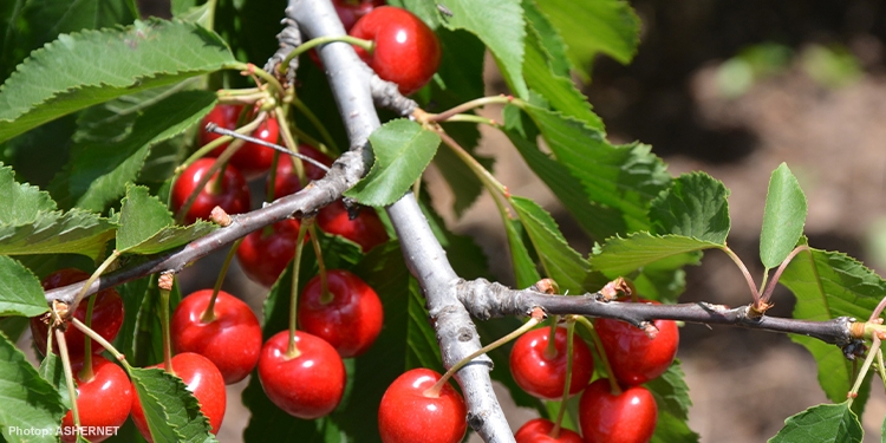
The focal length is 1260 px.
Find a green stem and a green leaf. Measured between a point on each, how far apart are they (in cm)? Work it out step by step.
Green stem: at (295, 290), depth ≈ 27.1 cm
Green leaf: at (124, 143), depth ≈ 28.4 cm
Difference across the image ≈ 5.1 cm
Depth difference = 28.4 - 27.1 = 1.3 cm
Distance = sqrt(difference across the image^2 + depth difference^2) = sqrt(5.1^2 + 1.3^2) = 5.3 cm
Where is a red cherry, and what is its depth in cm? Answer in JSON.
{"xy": [219, 333], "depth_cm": 27.1}
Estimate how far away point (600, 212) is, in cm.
30.0
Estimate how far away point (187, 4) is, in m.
0.318
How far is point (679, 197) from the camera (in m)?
0.267
